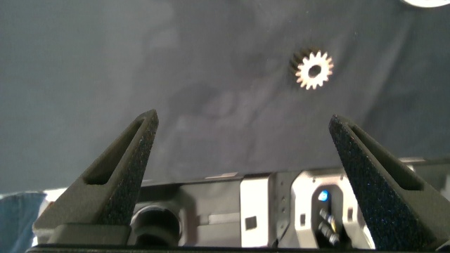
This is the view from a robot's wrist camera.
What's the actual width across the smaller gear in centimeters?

4.2

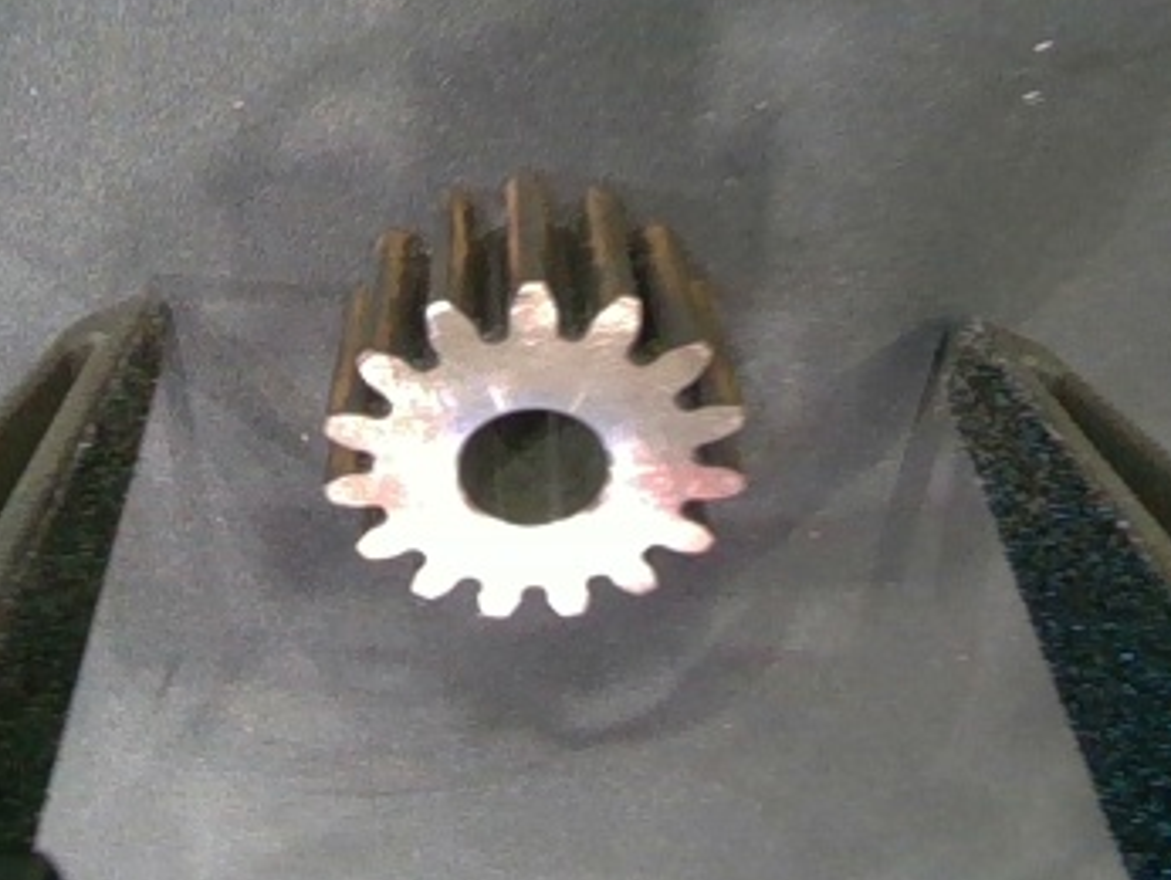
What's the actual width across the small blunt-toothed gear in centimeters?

3.9

